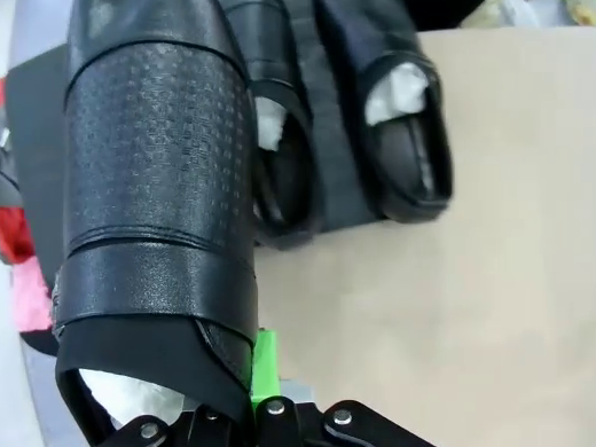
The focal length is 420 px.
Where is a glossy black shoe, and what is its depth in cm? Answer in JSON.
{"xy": [156, 293], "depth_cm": 10.9}
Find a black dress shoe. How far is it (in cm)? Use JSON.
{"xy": [367, 31], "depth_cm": 28.9}
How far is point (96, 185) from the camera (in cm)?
11.8
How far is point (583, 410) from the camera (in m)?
0.37
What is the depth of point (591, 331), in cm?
38.1
